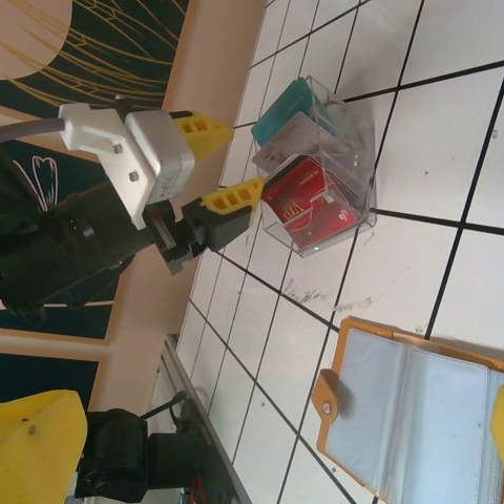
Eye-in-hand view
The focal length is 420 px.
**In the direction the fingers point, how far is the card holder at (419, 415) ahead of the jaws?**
4.0 in

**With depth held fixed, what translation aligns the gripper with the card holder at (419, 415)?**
3.1 in right / 4.5 in down

